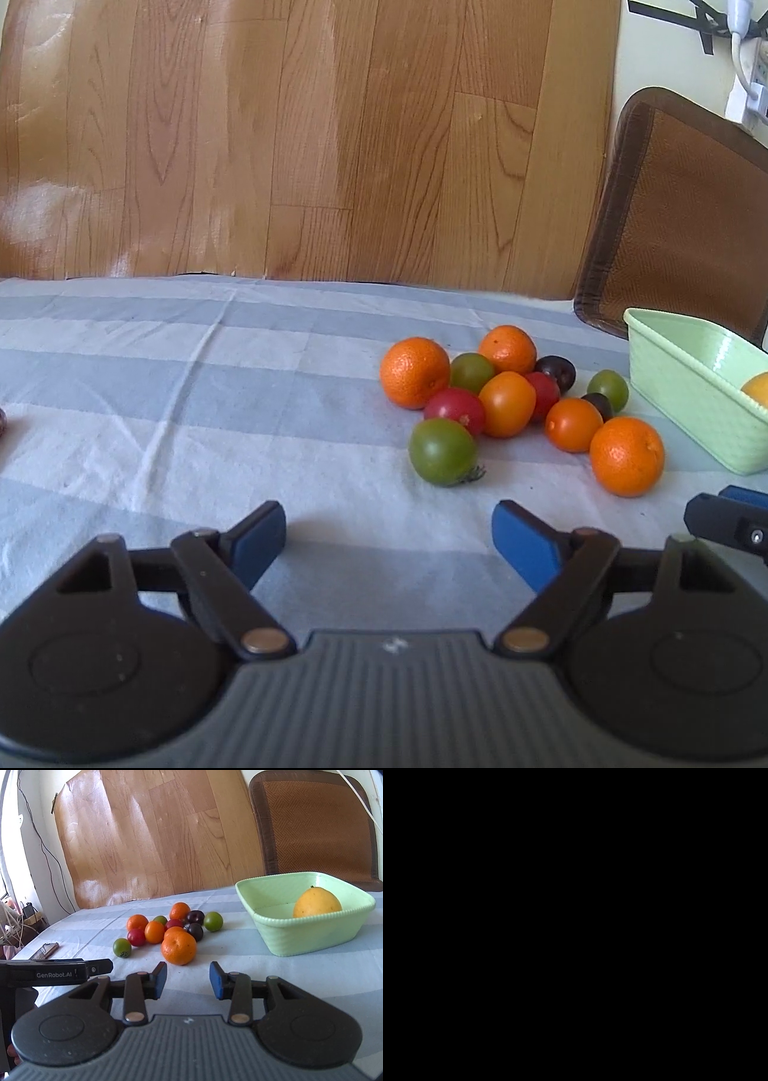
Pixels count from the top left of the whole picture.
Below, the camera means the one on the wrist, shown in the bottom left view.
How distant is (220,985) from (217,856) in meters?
0.424

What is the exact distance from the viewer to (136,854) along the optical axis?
0.526 meters

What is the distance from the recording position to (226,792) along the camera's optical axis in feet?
1.163

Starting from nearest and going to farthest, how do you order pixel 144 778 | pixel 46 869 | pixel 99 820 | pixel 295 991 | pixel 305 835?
1. pixel 295 991
2. pixel 305 835
3. pixel 144 778
4. pixel 99 820
5. pixel 46 869

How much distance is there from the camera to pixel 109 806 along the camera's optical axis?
462 mm

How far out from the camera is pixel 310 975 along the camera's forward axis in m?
0.139

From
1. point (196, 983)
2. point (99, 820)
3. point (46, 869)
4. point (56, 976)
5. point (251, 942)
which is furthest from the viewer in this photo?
point (46, 869)

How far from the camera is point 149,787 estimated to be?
15.81 inches

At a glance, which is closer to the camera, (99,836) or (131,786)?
(131,786)

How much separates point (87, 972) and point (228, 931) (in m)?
0.189

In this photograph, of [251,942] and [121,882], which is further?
[121,882]

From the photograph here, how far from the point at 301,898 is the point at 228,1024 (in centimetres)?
17.4

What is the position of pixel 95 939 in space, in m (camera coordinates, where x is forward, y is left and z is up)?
(0.341, 0.191, -0.031)

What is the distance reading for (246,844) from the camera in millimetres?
410

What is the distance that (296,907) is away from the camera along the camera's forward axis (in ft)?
0.571

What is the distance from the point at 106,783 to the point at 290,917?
2.136 ft

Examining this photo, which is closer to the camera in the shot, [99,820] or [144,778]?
[144,778]

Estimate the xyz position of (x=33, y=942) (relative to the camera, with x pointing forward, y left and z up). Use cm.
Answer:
(45.0, 53.2, -6.4)

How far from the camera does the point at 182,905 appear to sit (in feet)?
0.986

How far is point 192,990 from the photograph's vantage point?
169mm

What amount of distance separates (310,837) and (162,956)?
0.432m

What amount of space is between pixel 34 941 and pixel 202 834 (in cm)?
63.9

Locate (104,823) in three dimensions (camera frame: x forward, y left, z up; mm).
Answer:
(501, 286, 346)
